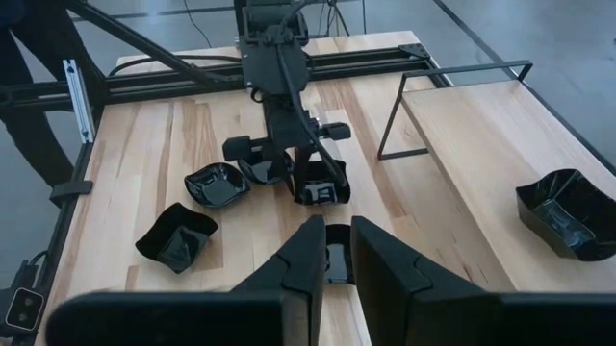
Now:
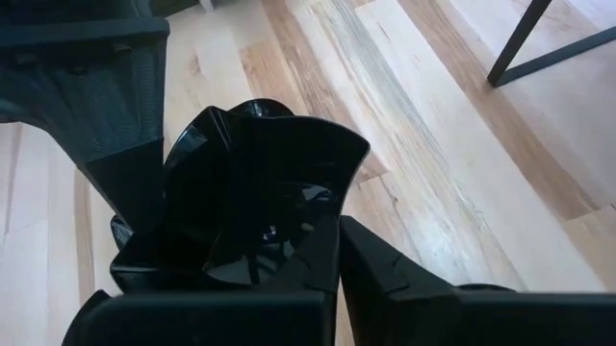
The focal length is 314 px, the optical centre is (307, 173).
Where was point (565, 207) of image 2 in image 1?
[394, 212]
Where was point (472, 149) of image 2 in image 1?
[362, 183]
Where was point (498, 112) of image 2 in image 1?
[378, 171]
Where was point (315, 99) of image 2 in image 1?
hidden
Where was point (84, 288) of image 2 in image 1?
[159, 208]
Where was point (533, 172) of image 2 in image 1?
[386, 197]
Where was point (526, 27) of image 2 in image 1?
[386, 135]
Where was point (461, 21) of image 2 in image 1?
[373, 129]
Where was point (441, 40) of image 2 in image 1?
[362, 135]
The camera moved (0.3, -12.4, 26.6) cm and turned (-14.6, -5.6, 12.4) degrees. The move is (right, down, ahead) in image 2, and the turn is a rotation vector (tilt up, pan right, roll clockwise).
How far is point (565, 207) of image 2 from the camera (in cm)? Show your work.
In image 1: (394, 212)
Lens distortion: small
Without the rotation = (394, 212) rotated by (14.6, 5.6, -12.4) degrees = (427, 108)
Disparity in x = 427 - 565 = -138 px
Pixels from centre = 427 - 307 = 120 px
Depth = (focal length · move right - pixels from centre · move ahead) / disparity = (314 · 0.3 - 120 · 26.6) / (-138) = (94.2 - 3192) / (-138) = -3097.8 / (-138) = 22.4 cm
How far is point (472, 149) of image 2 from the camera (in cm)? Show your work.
In image 1: (362, 183)
Lens distortion: small
Without the rotation = (362, 183) rotated by (14.6, 5.6, -12.4) degrees = (388, 85)
Disparity in x = 388 - 472 = -84 px
Pixels from centre = 388 - 307 = 81 px
Depth = (focal length · move right - pixels from centre · move ahead) / disparity = (314 · 0.3 - 81 · 26.6) / (-84) = (94.2 - 2154.6) / (-84) = -2060.4 / (-84) = 24.5 cm
